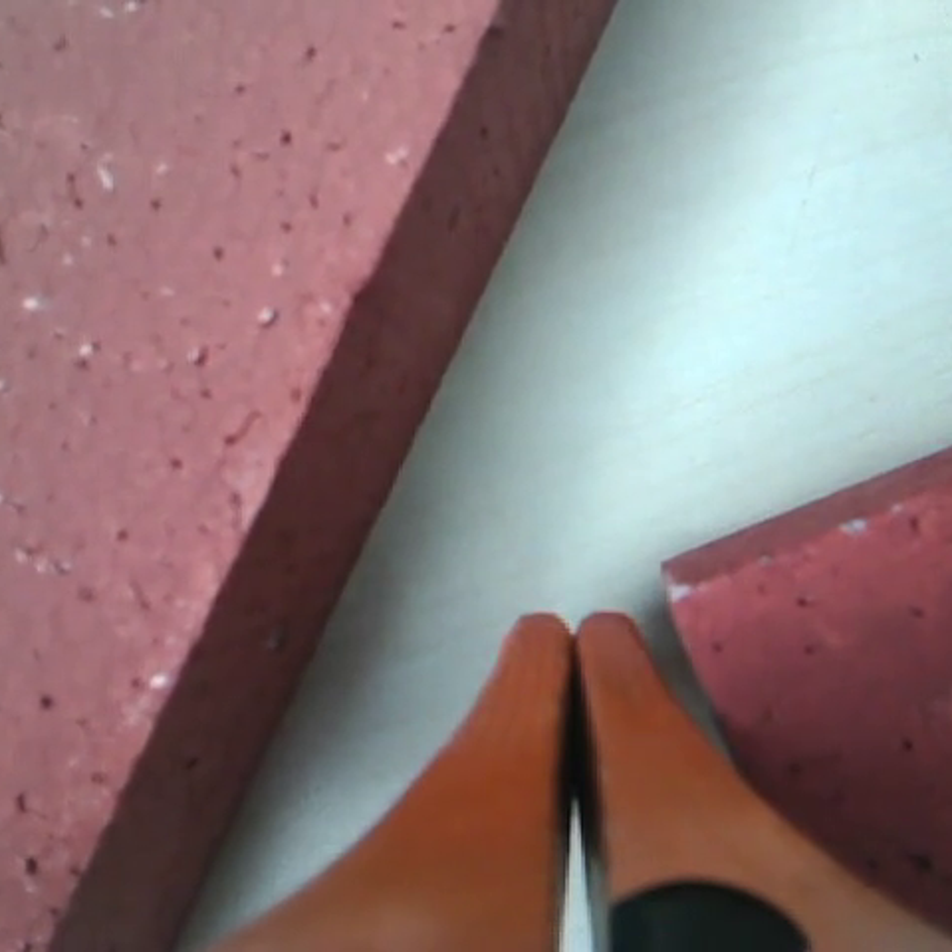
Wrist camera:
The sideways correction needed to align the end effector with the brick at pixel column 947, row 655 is 3.5 cm to the right.
